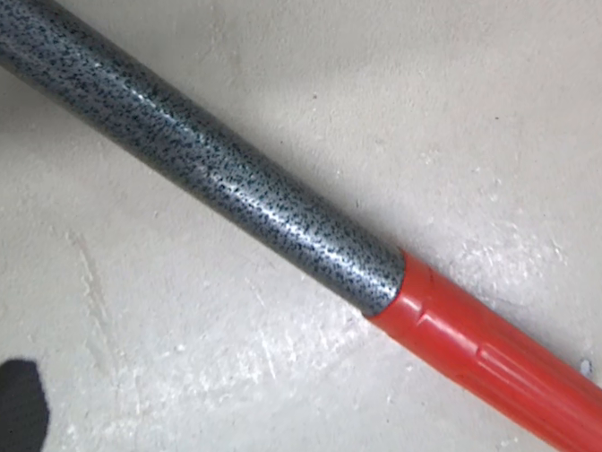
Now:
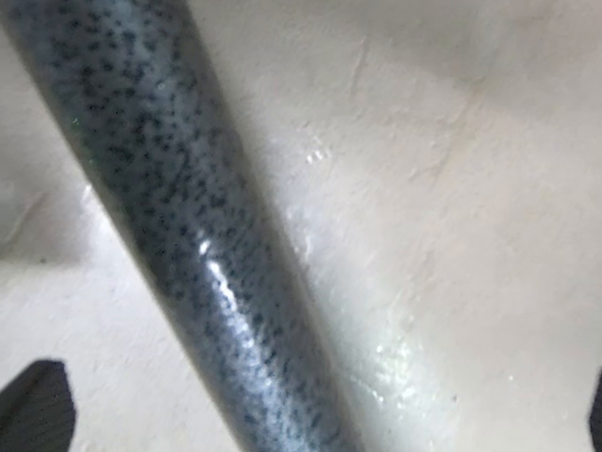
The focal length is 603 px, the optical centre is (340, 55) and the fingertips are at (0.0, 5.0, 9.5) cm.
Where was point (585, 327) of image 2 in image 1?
[379, 1]
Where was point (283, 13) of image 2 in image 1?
out of view
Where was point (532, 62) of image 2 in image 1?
out of view
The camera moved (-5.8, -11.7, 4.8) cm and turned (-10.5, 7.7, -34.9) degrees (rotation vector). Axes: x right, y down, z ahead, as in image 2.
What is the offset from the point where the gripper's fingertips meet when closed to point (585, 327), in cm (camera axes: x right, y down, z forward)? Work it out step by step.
Match in image 1: (379, 1)
Lens distortion: small
With the camera's turn undone = (379, 1) rotated by (10.5, -7.7, 34.9) degrees = (360, -97)
Disparity in y = -97 - 327 = -424 px
Pixels from centre = -97 - 55 = -152 px
Depth = (focal length * move down - pixels from centre * move ahead) / disparity = (603 * (-11.7) - (-152) * 4.8) / (-424) = (-7055.1 - (-729.6)) / (-424) = -6325.5 / (-424) = 14.9 cm
Right of the camera ≈ 6.1 cm
Down from the camera ≈ 6.3 cm
Offset = (right, down, depth) - fingertips = (6.1, 6.3, 14.9) - (0.0, 5.0, 9.5) = (6.1, 1.3, 5.4) cm
Between the fingers? no
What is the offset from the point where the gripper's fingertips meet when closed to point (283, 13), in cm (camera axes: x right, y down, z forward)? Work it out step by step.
Match in image 1: out of view, so can't triangulate
Depth ≈ 10.6 cm
Right of the camera = (x - centre x) * depth / focal length = (283 - 340) * 10.6 / 603 = -1.0 cm
Down from the camera = (y - centre y) * depth / focal length = (13 - 55) * 10.6 / 603 = -0.7 cm
Offset = (right, down, depth) - fingertips = (-1.0, -0.7, 10.6) - (0.0, 5.0, 9.5) = (-1.0, -5.7, 1.1) cm
Between the fingers? no
